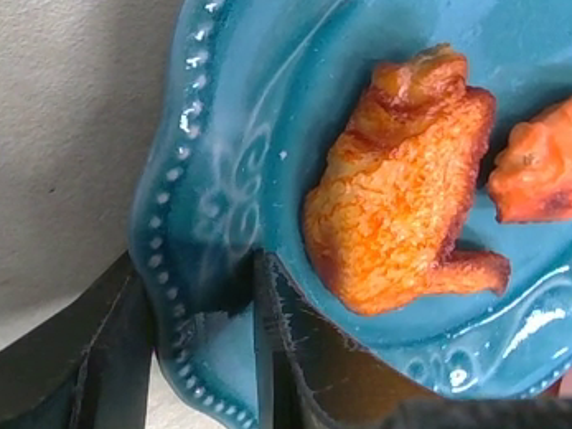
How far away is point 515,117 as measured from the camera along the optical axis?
165 millimetres

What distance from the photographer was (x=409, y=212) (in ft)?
0.457

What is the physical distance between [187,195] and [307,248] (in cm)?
3.9

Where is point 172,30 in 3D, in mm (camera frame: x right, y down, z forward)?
(-22, -36, 122)

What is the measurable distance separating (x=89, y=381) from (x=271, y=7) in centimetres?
6.8

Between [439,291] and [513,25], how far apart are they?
6.6 centimetres

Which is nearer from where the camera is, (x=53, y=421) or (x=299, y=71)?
(x=53, y=421)

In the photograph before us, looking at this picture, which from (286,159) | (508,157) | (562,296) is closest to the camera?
(286,159)

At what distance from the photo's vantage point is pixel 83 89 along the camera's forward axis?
120 millimetres

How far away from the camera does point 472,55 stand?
0.494 feet

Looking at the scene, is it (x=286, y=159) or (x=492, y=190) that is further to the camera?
(x=492, y=190)

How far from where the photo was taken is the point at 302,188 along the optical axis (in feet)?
0.470

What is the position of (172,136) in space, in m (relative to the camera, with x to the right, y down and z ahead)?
(-0.020, -0.014, 0.110)

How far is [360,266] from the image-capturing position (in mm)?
144

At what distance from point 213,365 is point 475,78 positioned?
0.297 ft

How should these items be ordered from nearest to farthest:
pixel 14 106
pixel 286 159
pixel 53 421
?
pixel 53 421, pixel 14 106, pixel 286 159

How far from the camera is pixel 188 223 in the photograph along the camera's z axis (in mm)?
124

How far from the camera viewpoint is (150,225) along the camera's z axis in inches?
4.63

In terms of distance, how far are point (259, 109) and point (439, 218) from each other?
1.90 inches

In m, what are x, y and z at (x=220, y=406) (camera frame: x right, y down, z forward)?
(-0.016, 0.044, 0.153)

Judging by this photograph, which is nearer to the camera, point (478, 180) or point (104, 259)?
point (104, 259)

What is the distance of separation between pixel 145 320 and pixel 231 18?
0.060 m

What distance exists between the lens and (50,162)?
0.125m
